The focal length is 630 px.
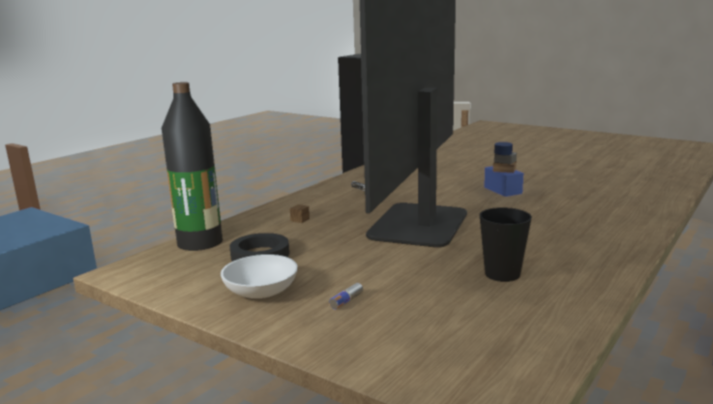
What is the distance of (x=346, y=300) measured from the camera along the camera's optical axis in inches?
38.17

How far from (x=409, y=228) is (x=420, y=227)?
22mm

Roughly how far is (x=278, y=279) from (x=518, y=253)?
400mm

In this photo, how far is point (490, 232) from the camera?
3.294 ft

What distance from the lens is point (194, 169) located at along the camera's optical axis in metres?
1.159

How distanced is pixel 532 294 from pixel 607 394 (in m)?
1.265

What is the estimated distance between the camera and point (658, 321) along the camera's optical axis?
245.7 cm

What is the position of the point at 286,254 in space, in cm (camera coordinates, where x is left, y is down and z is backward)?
(12.8, 9.6, -115.6)

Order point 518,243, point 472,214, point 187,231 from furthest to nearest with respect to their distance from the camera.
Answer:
point 472,214, point 187,231, point 518,243

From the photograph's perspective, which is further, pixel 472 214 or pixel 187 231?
pixel 472 214

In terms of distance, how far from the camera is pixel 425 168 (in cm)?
122.6

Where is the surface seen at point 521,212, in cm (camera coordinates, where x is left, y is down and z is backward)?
(-27.9, 1.8, -104.6)

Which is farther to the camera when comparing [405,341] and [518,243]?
[518,243]

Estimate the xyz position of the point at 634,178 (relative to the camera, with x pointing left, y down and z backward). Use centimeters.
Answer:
(-70.4, -5.9, -156.7)

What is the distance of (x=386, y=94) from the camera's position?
3.330ft

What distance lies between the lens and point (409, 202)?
1.446 meters

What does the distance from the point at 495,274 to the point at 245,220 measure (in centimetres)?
58.3

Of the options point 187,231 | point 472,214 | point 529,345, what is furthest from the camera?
point 472,214

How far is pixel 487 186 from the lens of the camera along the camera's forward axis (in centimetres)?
152.4

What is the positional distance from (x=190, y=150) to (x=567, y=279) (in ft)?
2.295

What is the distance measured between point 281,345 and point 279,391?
1327 millimetres

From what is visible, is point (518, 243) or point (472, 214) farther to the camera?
point (472, 214)

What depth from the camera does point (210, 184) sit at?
3.898 feet
